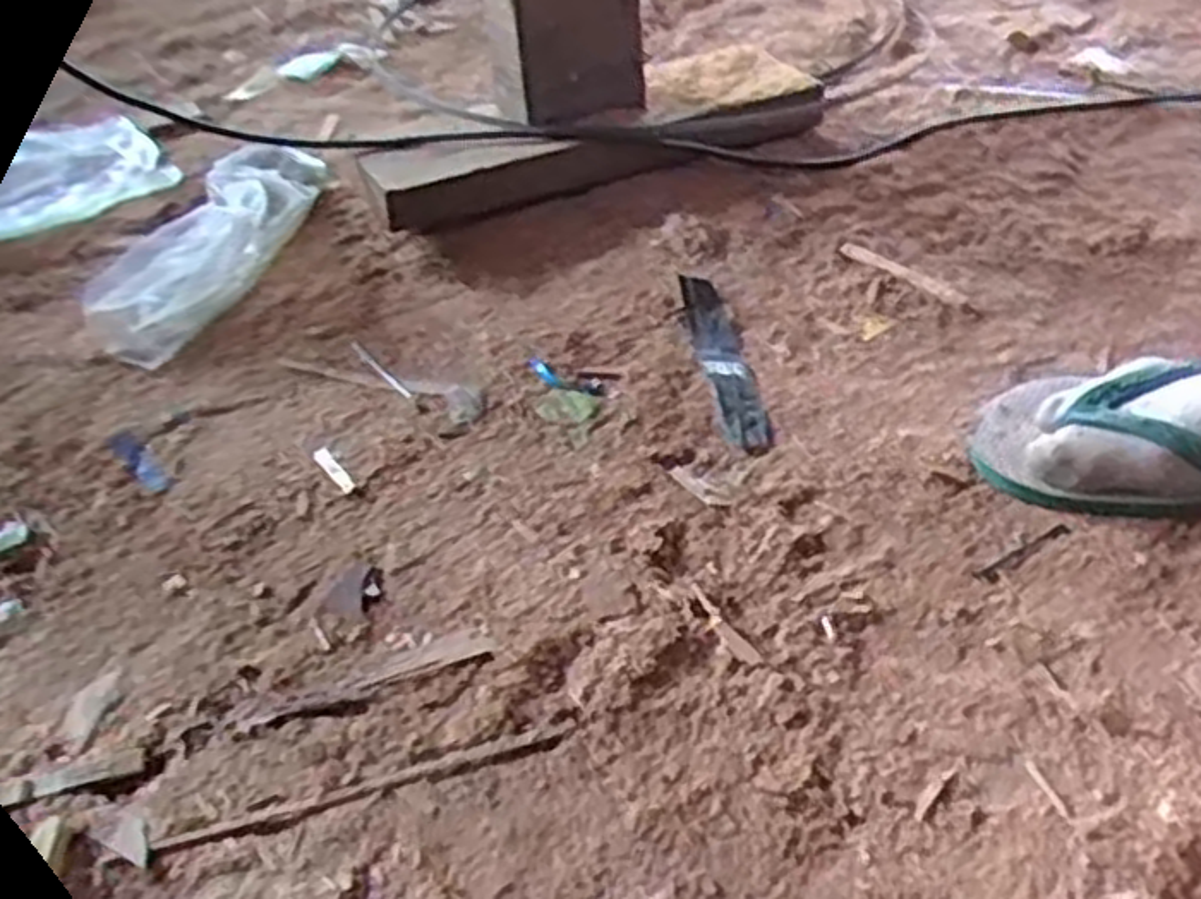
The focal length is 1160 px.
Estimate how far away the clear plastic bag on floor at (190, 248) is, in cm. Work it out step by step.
Endpoints: (102, 349), (309, 154)
True size ≈ 23.1 cm
Size in the image = √((309 − 102)² + (349 − 154)²) = 284 px
Distance = focal length × true size / size in the image = 1160 × 23.1 / 284 = 94.4 cm
